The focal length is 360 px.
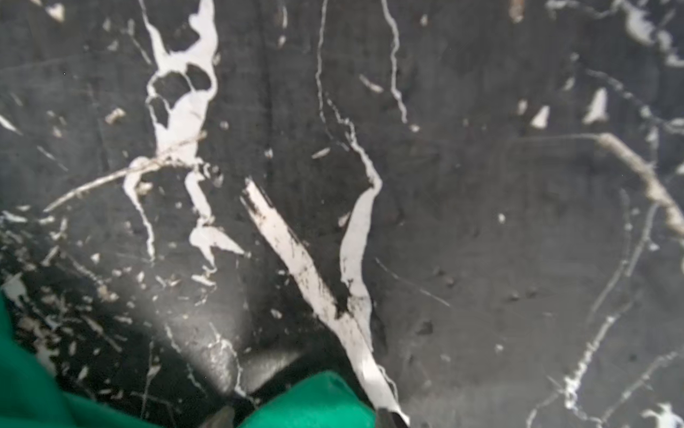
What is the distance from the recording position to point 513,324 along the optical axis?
10.0 cm

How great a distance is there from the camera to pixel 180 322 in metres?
0.09

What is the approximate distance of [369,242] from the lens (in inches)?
3.64

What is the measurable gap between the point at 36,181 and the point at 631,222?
0.15 meters

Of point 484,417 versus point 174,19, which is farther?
point 484,417

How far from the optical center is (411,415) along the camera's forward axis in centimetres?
10.5

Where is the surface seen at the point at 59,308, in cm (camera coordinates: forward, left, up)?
(9.0, 7.8, -2.4)

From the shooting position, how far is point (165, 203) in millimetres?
86

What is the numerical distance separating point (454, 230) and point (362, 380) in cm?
4.6

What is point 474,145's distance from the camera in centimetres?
8.9

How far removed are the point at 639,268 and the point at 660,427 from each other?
0.05 meters

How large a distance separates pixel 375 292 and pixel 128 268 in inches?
2.58

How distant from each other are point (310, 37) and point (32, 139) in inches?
2.78

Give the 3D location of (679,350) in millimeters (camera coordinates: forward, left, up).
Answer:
(105, -89, -34)

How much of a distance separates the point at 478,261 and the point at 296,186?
0.05m

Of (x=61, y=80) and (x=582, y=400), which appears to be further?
(x=582, y=400)

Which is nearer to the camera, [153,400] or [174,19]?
[174,19]

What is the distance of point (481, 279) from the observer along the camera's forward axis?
9.7 cm

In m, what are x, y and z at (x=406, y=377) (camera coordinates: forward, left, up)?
(0.102, -0.017, -0.043)

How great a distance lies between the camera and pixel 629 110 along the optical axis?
0.09 m

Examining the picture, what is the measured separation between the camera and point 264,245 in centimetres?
9.1
